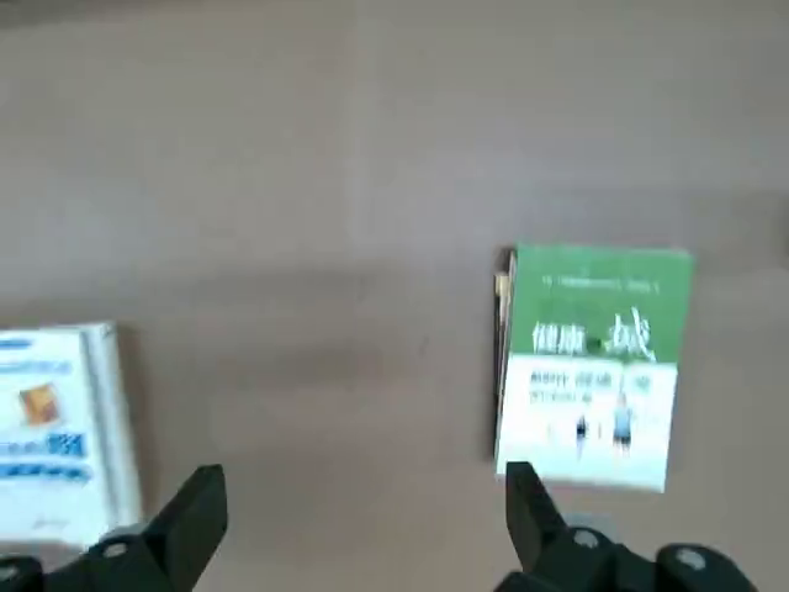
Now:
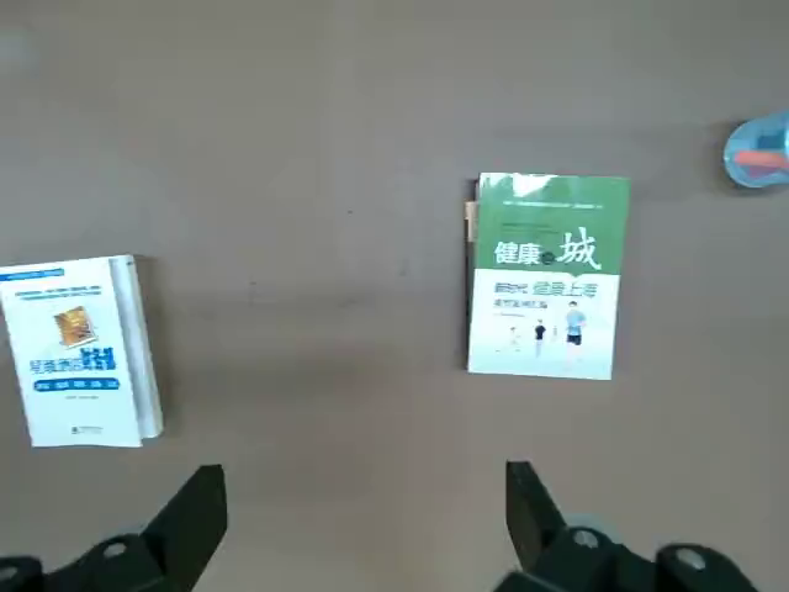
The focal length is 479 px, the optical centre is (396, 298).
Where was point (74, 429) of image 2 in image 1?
[36, 523]
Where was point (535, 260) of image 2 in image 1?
[579, 346]
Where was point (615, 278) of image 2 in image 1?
[673, 371]
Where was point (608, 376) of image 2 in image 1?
[660, 487]
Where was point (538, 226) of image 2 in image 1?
[583, 306]
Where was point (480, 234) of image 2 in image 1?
[514, 313]
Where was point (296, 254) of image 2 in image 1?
[299, 327]
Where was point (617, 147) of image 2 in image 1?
[674, 213]
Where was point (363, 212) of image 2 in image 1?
[377, 282]
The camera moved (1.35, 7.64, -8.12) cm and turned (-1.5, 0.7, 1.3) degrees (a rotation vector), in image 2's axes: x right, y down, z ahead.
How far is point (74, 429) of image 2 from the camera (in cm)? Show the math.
Match in image 1: (36, 523)
Lens distortion: small
With the camera's turn undone = (36, 523) rotated by (1.5, -0.7, -1.3) degrees = (36, 518)
Parallax in y = 518 − 429 = 89 px
Pixels from centre = 518 − 298 = 220 px
Depth = (focal length × move down − pixels from centre × move ahead) / parallax = (479 × 7.64 − 220 × (-8.12)) / 89 = (3659.56 − (-1786.4)) / 89 = 5445.96 / 89 = 61.2 cm
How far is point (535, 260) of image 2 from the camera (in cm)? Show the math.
Match in image 1: (579, 346)
Lens distortion: small
With the camera's turn undone = (579, 346) rotated by (1.5, -0.7, -1.3) degrees = (573, 329)
Parallax in y = 329 − 260 = 69 px
Pixels from centre = 329 − 298 = 31 px
Depth = (focal length × move down − pixels from centre × move ahead) / parallax = (479 × 7.64 − 31 × (-8.12)) / 69 = (3659.56 − (-251.72)) / 69 = 3911.28 / 69 = 56.7 cm
